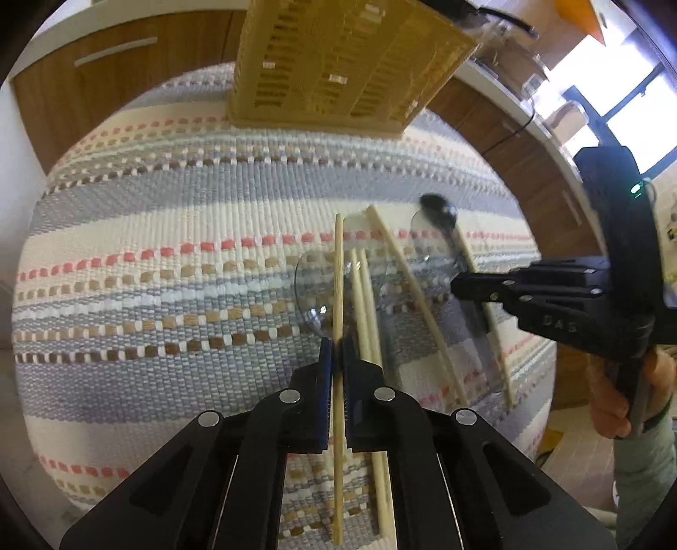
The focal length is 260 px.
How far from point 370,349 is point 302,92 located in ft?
0.641

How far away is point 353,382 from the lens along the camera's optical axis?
0.291ft

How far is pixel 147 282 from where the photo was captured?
120mm

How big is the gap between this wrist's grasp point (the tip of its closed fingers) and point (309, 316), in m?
0.030

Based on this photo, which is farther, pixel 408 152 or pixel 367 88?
pixel 408 152

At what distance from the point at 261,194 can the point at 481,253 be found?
21.6cm

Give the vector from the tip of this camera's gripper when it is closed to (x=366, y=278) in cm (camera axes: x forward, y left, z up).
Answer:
(4.1, -1.9, 3.6)

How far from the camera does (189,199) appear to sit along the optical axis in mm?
145

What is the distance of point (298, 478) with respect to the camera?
0.115 metres

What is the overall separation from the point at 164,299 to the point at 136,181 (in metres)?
0.092

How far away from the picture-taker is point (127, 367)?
0.330ft

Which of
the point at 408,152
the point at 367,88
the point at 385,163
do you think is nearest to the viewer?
the point at 367,88

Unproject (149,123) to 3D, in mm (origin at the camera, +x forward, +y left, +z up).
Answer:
(147, 161, 135)

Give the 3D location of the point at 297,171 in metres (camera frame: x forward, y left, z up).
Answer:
(0.183, 0.030, 0.082)

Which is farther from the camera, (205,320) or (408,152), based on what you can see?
(408,152)

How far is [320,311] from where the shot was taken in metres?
0.154

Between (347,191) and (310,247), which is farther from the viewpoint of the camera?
(347,191)

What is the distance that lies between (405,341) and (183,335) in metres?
0.139

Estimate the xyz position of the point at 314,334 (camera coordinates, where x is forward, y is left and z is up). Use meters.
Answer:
(0.149, 0.014, -0.031)

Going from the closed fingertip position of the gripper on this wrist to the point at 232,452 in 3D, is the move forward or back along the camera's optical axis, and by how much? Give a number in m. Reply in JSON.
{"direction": "back", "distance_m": 0.070}

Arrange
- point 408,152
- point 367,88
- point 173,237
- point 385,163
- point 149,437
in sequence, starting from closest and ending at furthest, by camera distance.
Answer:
1. point 149,437
2. point 173,237
3. point 367,88
4. point 385,163
5. point 408,152

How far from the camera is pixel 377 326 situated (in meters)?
0.162

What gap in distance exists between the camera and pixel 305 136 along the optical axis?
0.656 feet

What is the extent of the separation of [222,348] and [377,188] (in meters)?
0.170

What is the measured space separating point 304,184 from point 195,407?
0.533 feet

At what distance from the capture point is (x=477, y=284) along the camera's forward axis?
6.49 inches

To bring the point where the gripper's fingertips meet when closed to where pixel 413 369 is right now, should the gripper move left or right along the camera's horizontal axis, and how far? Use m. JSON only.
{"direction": "right", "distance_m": 0.051}
